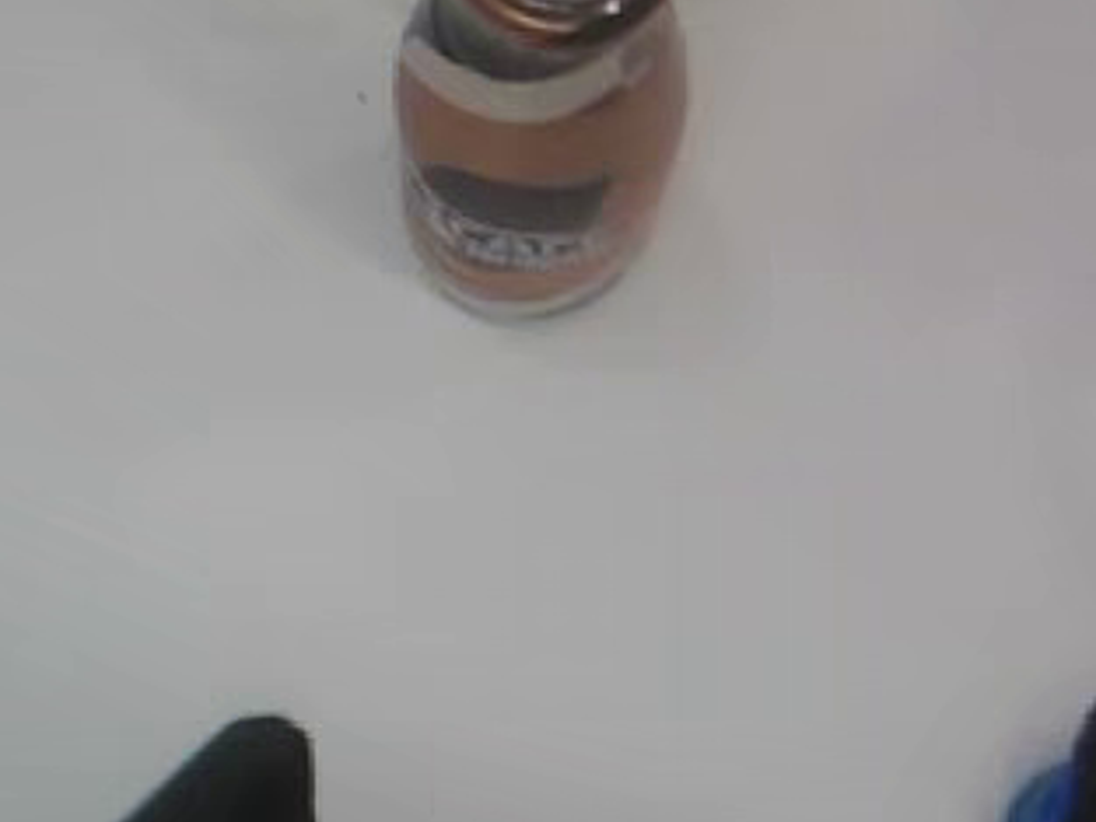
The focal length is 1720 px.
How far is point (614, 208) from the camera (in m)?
0.330
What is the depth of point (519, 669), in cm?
37.9
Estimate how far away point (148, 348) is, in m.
0.385
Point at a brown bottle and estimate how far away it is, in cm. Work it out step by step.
Position in the image: (537, 75)
Edges: (407, 29), (677, 29)
Size in pixels = 677 - 407 = 270 px
Actual size ≈ 4.8 cm
Distance from the camera = focal length * actual size / size in pixels = 1720 * 4.8 / 270 = 30.6 cm
